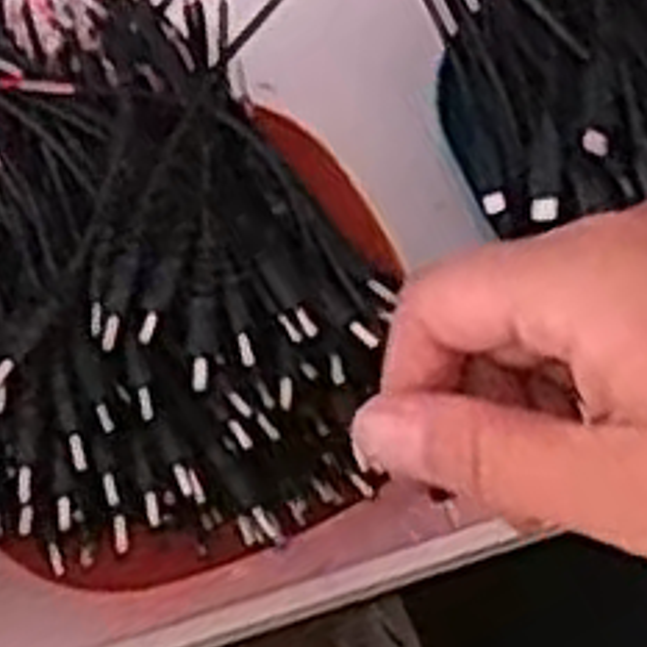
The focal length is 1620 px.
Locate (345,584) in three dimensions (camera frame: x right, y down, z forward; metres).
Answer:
(0.006, 0.073, 0.458)

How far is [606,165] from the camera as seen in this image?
1.441 feet

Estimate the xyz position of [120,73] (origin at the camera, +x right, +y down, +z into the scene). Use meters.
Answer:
(-0.054, -0.067, 0.429)

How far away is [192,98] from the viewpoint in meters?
0.426

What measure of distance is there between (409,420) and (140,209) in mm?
106

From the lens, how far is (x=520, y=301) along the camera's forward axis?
329mm

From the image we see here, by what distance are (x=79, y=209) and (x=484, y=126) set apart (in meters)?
0.131

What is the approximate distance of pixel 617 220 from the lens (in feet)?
1.056

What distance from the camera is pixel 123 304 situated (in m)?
0.399

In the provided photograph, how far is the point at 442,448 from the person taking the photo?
0.339 meters

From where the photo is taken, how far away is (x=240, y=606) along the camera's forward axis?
1.506ft

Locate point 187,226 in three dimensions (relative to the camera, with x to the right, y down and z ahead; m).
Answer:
(-0.034, -0.025, 0.407)

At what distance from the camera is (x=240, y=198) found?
1.358 ft

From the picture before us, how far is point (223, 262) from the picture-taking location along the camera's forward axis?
402mm

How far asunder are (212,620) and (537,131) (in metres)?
0.166
